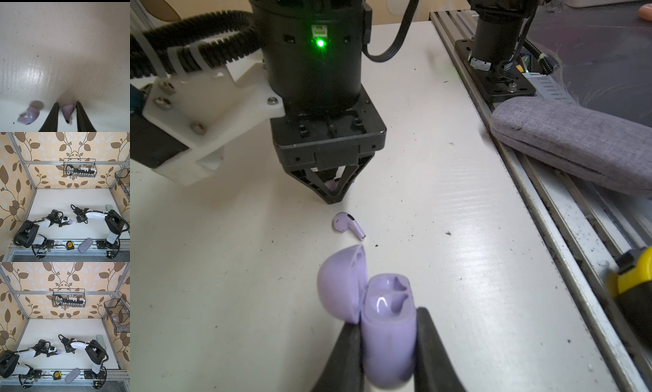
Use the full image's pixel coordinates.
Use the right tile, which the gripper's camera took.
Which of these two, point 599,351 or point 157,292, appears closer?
point 599,351

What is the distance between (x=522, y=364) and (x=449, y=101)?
11.50 inches

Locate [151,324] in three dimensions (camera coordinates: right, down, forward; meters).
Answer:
(-0.180, 0.089, 0.163)

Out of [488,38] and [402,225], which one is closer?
[402,225]

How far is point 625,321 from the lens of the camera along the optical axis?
0.148 metres

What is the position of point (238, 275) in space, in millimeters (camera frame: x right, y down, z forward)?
(-127, 62, 181)

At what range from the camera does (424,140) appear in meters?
0.269

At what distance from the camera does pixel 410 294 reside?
8.5cm

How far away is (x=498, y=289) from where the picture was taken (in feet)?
0.545

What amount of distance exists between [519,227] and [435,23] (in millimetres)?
515

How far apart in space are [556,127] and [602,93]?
17.8 centimetres

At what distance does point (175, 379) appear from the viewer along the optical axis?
14.3cm

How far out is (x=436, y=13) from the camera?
22.23 inches

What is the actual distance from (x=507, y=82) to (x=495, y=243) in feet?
0.798

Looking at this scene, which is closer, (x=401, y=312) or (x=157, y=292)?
(x=401, y=312)

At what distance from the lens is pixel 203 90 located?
0.401 ft

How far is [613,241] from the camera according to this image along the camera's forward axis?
0.180 m
